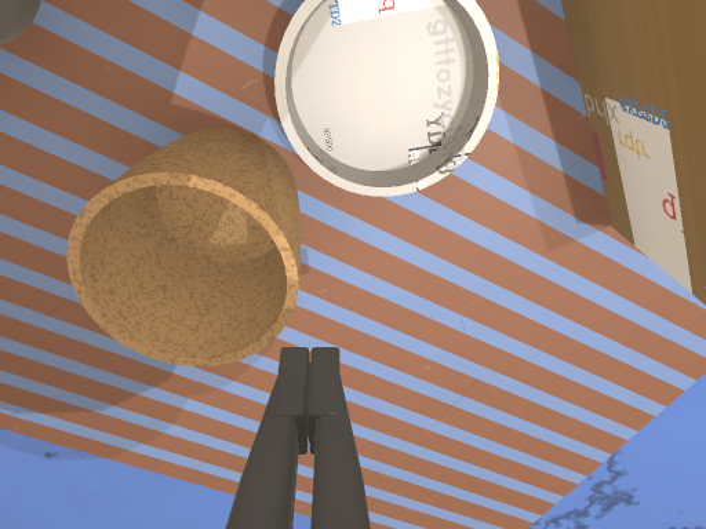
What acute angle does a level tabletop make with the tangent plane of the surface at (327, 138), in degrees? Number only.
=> 0
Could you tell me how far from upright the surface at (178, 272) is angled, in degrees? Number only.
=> 5
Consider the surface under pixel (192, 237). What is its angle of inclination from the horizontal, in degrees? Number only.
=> 0
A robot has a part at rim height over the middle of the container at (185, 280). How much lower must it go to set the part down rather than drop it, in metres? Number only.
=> 0.060
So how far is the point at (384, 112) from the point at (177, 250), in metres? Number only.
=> 0.101
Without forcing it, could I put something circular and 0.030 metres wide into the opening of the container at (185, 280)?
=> yes
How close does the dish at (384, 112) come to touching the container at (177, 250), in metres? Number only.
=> 0.009
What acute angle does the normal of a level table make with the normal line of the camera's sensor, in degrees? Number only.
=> 30
